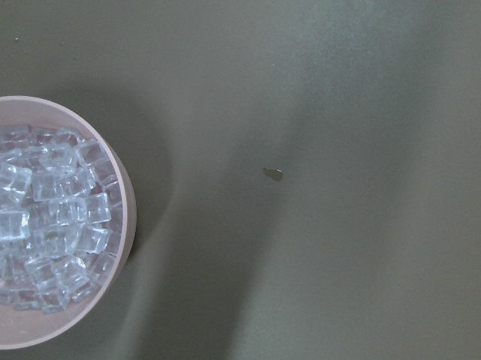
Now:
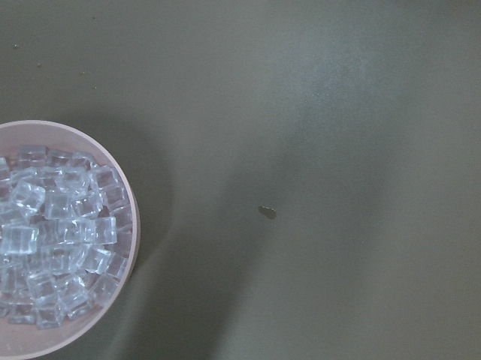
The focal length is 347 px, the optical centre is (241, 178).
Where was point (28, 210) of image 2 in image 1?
[16, 194]
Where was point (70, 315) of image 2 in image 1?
[74, 297]
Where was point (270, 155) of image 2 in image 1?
[272, 111]
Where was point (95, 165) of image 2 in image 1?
[82, 140]
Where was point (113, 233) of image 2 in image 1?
[107, 210]
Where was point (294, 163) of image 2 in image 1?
[299, 118]
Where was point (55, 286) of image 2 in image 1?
[54, 270]
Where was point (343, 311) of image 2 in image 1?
[363, 272]
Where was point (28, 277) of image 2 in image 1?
[27, 263]
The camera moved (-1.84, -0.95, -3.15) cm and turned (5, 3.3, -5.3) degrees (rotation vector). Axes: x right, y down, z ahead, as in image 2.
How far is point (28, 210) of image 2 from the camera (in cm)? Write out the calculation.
Match in image 1: (16, 194)
Lens distortion: small
Without the rotation = (16, 194) rotated by (-5, -3.3, 5.3) degrees = (-17, 203)
Disparity in x = -17 − 28 = -45 px
Pixels from centre = -17 − 241 = -258 px
Depth = (focal length × move right − pixels from centre × move ahead) / disparity = (347 × (-1.84) − (-258) × (-3.15)) / (-45) = (-638.48 − 812.7) / (-45) = -1451.18 / (-45) = 32.2 cm
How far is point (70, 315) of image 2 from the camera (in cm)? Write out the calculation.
Match in image 1: (74, 297)
Lens distortion: small
Without the rotation = (74, 297) rotated by (-5, -3.3, 5.3) degrees = (30, 318)
Disparity in x = 30 − 70 = -40 px
Pixels from centre = 30 − 241 = -211 px
Depth = (focal length × move right − pixels from centre × move ahead) / disparity = (347 × (-1.84) − (-211) × (-3.15)) / (-40) = (-638.48 − 664.65) / (-40) = -1303.13 / (-40) = 32.6 cm
